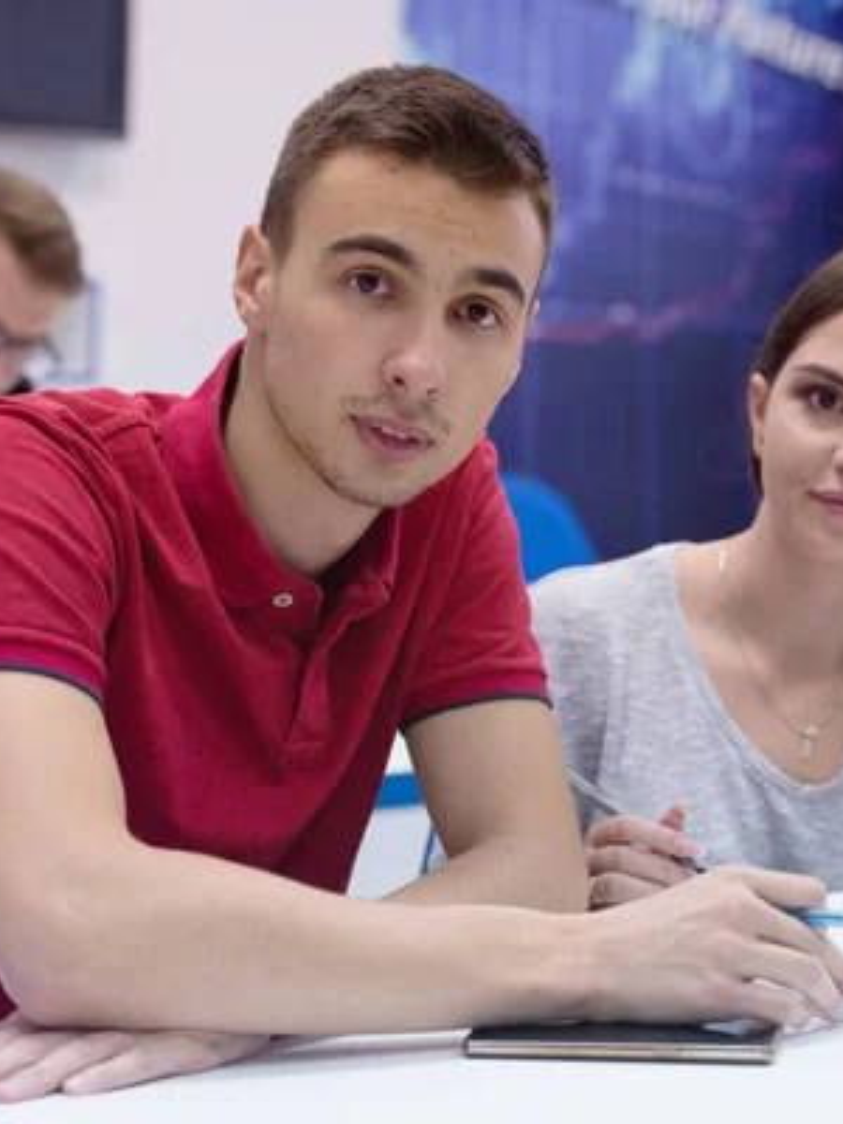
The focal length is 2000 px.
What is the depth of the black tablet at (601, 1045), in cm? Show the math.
Edge pixels: (463, 1041), (776, 1041)
True span ≈ 17.9 cm
Span in pixels = 776 - 463 = 313 px
Distance = focal length × true span / span in pixels = 2000 × 17.9 / 313 = 114.4 cm
